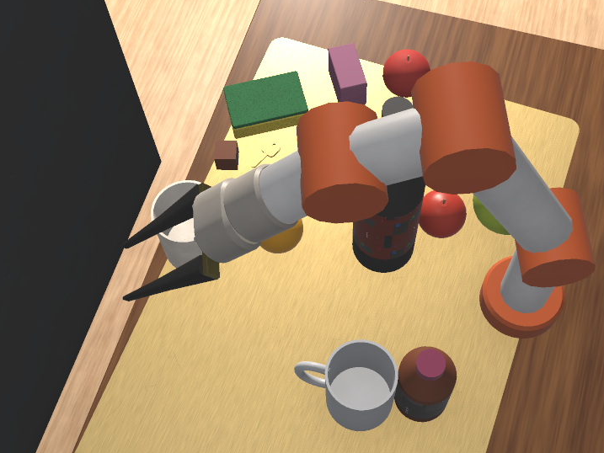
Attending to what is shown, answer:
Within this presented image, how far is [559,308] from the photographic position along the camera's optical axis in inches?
40.53

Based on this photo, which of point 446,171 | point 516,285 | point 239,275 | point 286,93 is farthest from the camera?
point 286,93

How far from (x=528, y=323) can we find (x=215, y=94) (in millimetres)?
1210

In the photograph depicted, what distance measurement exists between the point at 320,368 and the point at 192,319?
0.196m

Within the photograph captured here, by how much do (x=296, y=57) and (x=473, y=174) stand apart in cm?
59.2

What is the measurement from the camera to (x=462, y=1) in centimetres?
215.4

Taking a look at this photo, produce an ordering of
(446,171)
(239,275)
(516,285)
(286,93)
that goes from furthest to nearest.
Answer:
(286,93) → (239,275) → (516,285) → (446,171)

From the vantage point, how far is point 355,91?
116.7 centimetres

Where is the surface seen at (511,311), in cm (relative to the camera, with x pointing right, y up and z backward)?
(24.1, -9.7, -103.0)

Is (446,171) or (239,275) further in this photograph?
(239,275)

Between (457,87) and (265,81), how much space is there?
0.534 meters

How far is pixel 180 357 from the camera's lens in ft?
3.464

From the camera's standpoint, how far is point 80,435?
1.020 m

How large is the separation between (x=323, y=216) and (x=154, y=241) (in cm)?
118.7

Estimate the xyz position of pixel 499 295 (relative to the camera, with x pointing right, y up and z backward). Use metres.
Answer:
(0.228, -0.080, -1.038)

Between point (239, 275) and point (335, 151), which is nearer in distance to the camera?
point (335, 151)

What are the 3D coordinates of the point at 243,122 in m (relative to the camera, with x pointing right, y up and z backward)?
(-0.075, 0.134, -1.158)

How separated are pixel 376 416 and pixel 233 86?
1.571 ft

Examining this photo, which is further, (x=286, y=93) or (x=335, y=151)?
(x=286, y=93)

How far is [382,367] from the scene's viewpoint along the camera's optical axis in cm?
100.2

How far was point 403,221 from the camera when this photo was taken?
97.2 centimetres

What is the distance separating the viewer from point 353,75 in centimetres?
116.2

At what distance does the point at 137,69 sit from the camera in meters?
2.102
